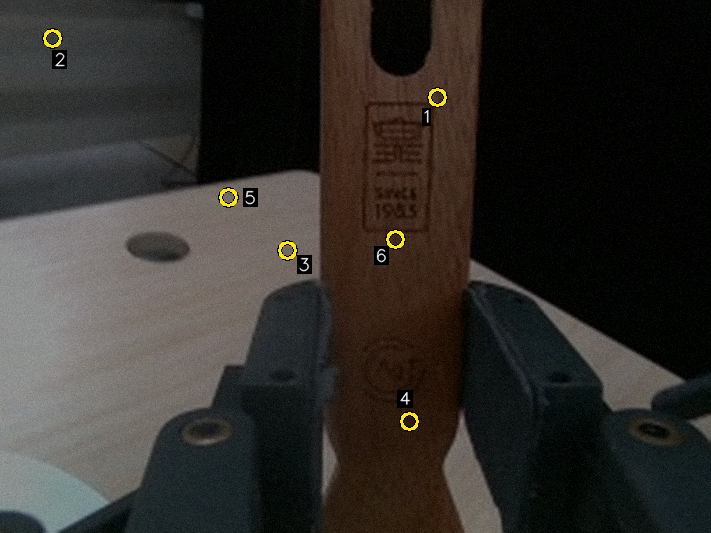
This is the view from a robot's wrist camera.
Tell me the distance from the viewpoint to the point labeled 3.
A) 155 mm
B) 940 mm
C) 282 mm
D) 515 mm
D) 515 mm
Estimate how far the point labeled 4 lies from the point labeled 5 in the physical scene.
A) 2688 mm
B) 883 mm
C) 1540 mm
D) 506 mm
D) 506 mm
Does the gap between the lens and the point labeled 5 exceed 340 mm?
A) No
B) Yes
B) Yes
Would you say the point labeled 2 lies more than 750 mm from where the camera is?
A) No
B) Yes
B) Yes
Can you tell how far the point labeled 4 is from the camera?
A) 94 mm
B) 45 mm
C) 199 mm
A) 94 mm
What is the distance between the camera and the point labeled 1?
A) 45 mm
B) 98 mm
B) 98 mm
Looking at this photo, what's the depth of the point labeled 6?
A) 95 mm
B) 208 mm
A) 95 mm
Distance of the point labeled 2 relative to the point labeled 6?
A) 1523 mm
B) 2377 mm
A) 1523 mm
